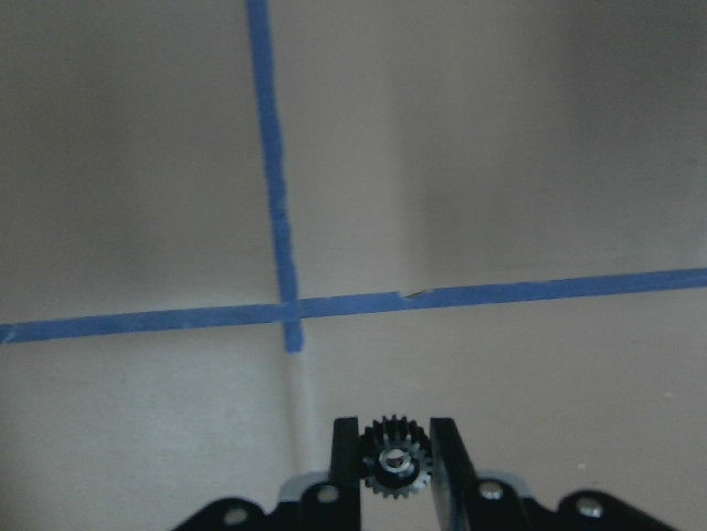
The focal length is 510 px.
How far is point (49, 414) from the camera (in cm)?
26.1
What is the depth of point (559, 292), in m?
0.254
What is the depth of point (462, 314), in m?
0.255
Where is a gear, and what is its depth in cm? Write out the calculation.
Location: (396, 445)
Edge pixels: (392, 416), (400, 494)
Span in pixels = √((400 - 392)² + (494 - 416)²) = 78 px
True span ≈ 2.2 cm
Distance = focal length × true span / span in pixels = 510 × 2.2 / 78 = 14.4 cm
